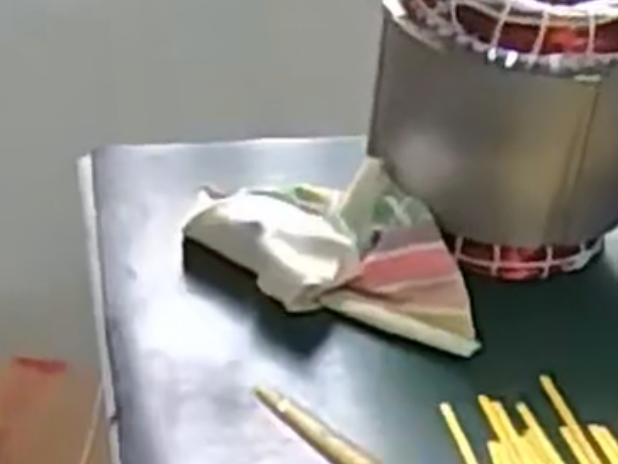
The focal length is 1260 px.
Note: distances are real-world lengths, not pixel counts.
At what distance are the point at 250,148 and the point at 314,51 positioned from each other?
813 millimetres

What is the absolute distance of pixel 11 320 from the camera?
4.741 ft

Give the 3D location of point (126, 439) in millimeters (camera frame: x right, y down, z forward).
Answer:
(-80, 92, 574)

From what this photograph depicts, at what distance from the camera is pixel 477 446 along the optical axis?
57.3 cm

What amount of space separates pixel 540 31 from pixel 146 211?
23.7 cm

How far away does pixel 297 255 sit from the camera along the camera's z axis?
0.633 metres

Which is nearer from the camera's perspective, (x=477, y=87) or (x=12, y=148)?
(x=477, y=87)

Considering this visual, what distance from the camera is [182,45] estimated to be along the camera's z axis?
1613mm

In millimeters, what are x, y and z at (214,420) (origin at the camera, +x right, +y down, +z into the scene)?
(-42, 85, 580)

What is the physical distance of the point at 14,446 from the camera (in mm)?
1110

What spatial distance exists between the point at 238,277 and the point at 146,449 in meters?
0.125

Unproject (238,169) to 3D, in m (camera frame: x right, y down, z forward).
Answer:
(-0.042, -0.038, 0.762)

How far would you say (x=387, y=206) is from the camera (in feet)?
2.182

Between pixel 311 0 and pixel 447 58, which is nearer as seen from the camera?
pixel 447 58

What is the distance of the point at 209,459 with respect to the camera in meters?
0.561

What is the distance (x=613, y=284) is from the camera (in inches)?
27.22

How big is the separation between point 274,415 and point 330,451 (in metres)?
0.034

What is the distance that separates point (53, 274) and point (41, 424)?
346mm

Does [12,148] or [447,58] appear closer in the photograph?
[447,58]

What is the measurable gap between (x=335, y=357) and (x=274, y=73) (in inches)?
39.61

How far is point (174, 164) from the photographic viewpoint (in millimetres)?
755
